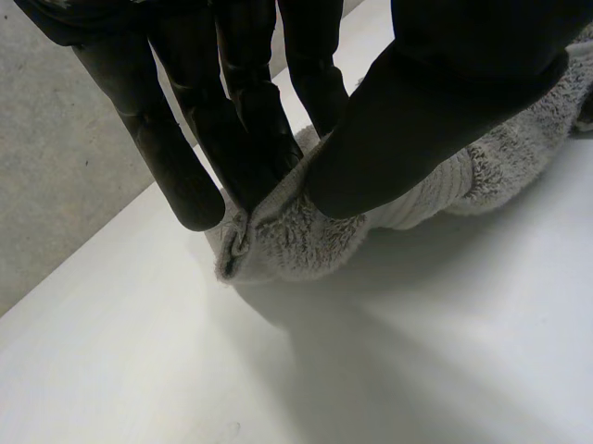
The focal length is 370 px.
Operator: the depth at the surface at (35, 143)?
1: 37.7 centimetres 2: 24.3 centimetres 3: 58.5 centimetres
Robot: 3
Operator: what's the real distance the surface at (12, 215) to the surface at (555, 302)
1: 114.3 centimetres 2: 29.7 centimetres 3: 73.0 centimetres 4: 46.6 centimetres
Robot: 3
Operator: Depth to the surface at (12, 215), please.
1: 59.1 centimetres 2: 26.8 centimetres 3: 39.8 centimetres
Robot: 1
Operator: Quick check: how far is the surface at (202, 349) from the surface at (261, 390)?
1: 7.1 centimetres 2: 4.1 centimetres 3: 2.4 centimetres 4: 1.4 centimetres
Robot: 1
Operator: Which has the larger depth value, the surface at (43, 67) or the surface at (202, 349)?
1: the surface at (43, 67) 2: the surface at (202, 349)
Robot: 1
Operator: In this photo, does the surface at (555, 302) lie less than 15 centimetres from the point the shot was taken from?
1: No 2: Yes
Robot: 1
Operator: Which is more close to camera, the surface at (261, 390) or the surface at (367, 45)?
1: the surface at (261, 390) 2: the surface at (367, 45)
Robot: 1
